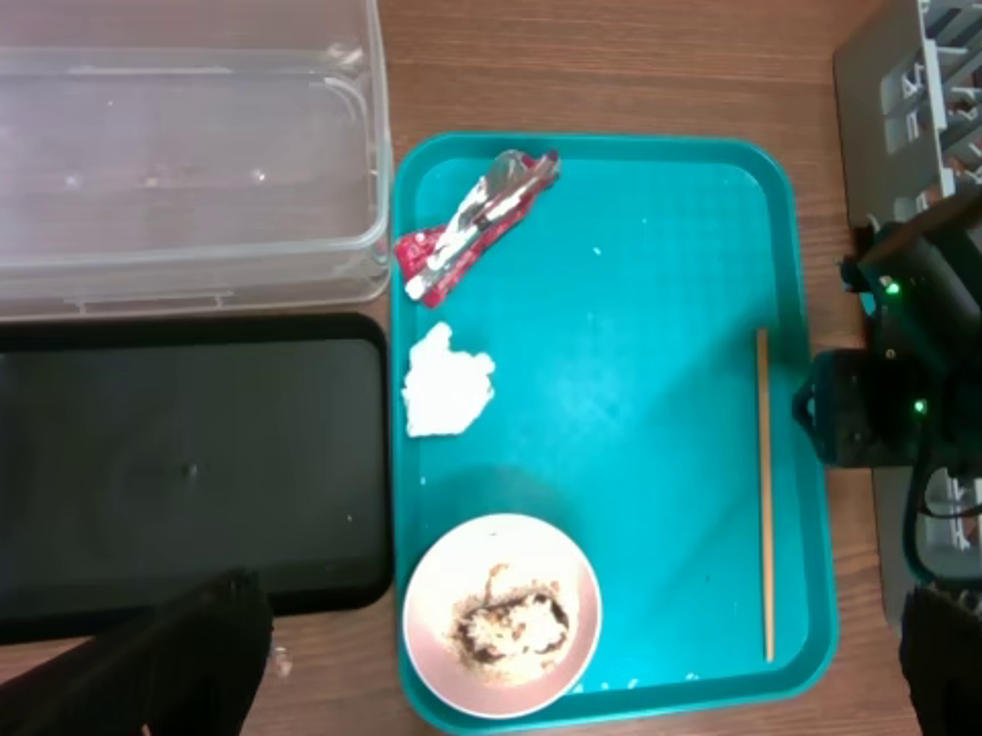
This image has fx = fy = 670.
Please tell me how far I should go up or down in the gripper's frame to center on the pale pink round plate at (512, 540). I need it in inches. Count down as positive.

8.6

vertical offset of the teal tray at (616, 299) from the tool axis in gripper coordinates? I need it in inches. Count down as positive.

3.9

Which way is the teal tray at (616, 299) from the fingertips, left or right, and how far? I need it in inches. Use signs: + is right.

0.8

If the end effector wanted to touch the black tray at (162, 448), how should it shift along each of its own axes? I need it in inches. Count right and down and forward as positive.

-11.0, 6.5, 11.5

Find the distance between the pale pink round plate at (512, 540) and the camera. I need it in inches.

17.1

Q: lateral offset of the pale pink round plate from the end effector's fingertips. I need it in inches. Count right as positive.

-2.0

